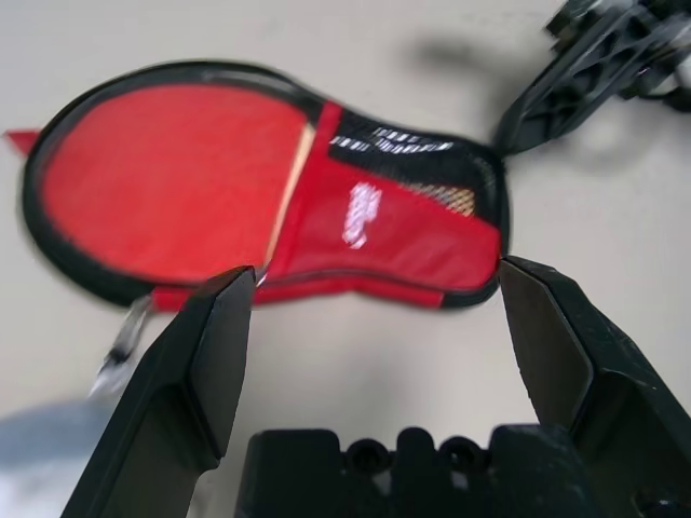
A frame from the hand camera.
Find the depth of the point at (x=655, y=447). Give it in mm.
~68mm
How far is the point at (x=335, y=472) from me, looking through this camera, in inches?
~2.4in
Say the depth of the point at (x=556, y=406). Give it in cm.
~9.1cm
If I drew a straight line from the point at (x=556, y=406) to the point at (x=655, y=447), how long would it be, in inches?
~0.9in
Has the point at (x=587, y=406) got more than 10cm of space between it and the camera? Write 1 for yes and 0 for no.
0
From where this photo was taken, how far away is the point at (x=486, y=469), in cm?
~6.1cm
